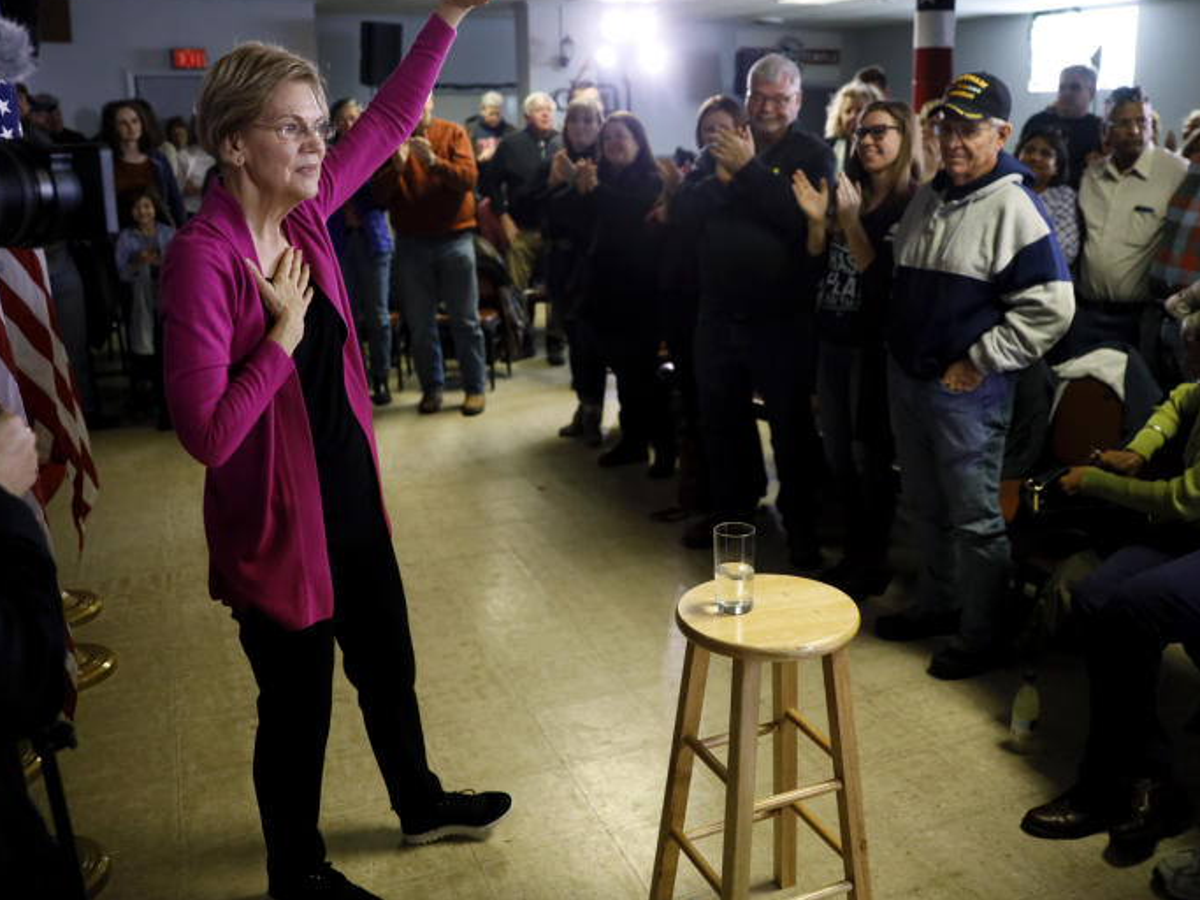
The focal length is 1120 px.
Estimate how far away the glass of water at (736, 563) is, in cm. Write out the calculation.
Edges: (733, 521), (733, 615)
Real span ≈ 15.6 cm
Span in pixels = 615 - 521 = 94 px
Depth = focal length × real span / span in pixels = 1120 × 15.6 / 94 = 185.9 cm
